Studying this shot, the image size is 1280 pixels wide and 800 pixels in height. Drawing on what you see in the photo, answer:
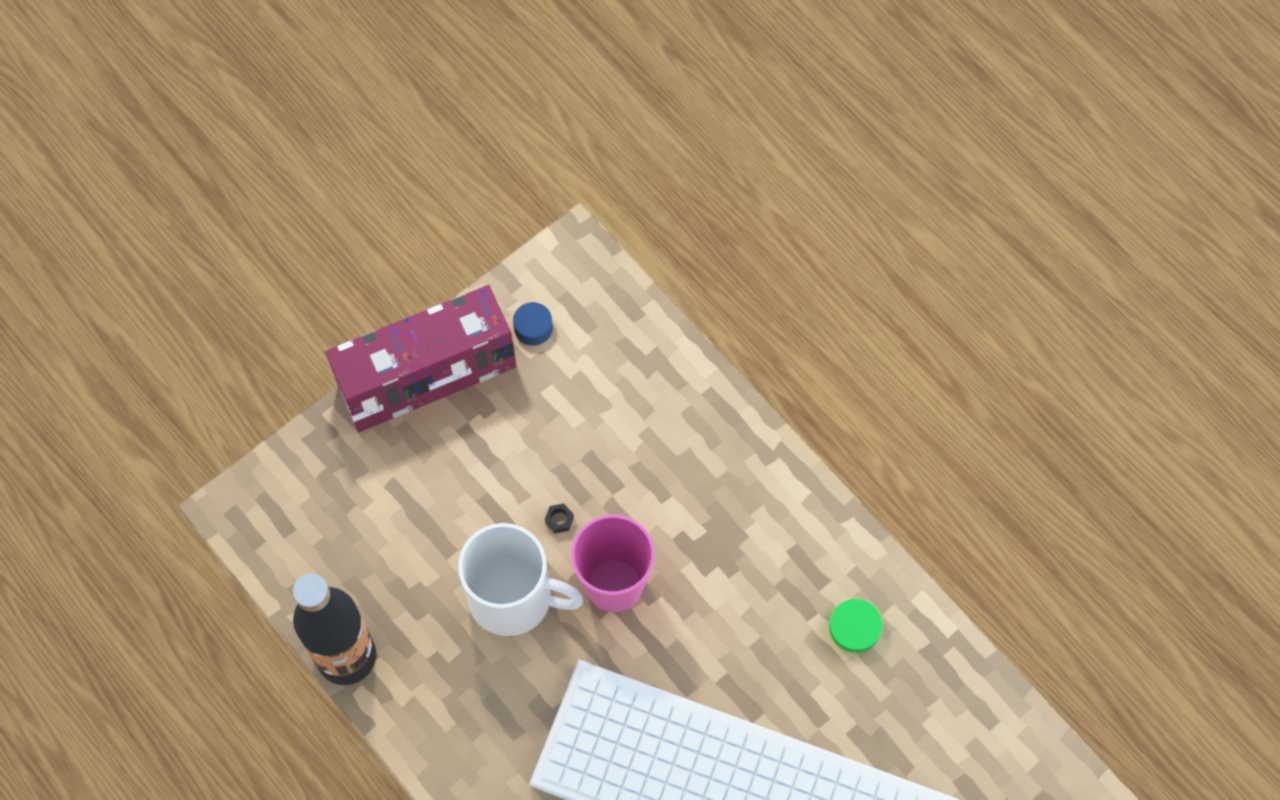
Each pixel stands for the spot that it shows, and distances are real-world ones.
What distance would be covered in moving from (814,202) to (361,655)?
4.071ft

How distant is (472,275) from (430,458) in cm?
85.0

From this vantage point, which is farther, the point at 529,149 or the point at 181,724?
the point at 529,149

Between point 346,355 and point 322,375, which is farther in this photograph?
point 322,375

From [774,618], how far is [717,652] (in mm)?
66

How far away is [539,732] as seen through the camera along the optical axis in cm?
200.6

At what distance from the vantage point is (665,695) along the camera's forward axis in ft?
6.576

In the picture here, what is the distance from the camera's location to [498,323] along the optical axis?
206.2 centimetres

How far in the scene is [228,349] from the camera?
2.886m

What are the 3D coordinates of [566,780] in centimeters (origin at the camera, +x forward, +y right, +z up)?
(197.2, -7.0, -36.3)

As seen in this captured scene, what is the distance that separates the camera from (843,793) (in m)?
1.966

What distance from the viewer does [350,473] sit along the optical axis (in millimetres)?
2103

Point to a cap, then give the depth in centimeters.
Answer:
(855, 625), 202.8 centimeters

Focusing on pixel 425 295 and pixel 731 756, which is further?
pixel 425 295

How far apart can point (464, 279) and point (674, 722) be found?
1.083 m

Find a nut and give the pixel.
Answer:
(555, 510)

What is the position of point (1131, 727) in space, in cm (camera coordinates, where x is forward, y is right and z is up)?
(268.7, 63.8, -42.5)

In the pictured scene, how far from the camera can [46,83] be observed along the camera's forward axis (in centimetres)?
304.1

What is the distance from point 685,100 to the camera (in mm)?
3027
